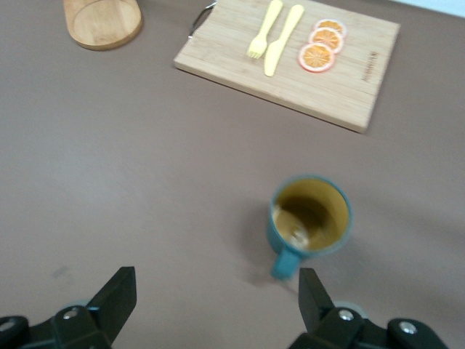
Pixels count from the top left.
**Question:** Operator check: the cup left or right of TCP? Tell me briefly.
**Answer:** Right, judging by the image.

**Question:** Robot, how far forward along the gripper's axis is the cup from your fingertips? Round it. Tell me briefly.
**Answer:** It's 8 inches.

